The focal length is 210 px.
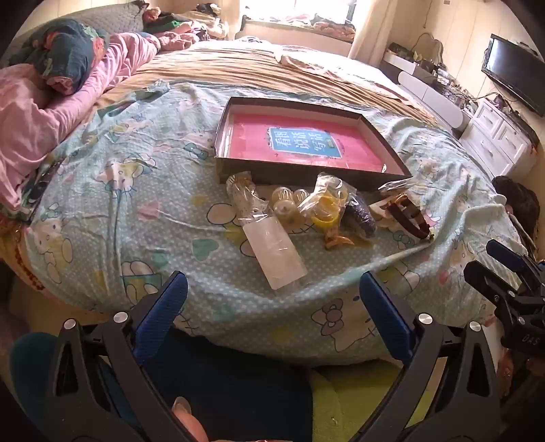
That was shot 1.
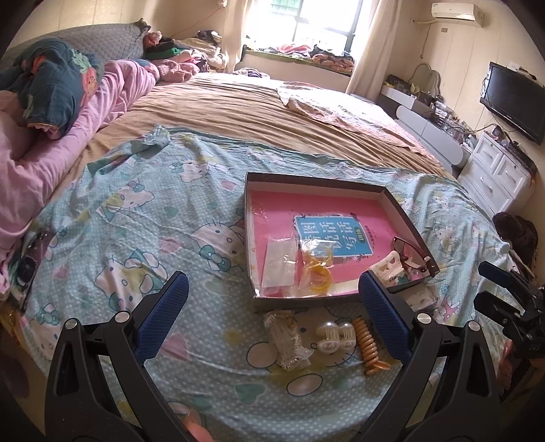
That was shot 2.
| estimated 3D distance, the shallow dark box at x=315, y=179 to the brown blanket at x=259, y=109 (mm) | 538 |
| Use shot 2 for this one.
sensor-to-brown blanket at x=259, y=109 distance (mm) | 758 |
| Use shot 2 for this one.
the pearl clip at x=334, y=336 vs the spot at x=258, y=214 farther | spot at x=258, y=214 |
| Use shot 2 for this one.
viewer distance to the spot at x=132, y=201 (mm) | 308 |
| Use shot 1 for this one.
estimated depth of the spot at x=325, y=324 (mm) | 192 |
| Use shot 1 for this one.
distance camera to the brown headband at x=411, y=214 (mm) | 251 |
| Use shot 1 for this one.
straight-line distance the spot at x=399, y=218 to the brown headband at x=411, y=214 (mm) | 35 |
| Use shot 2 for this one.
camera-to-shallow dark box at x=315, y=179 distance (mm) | 381 |
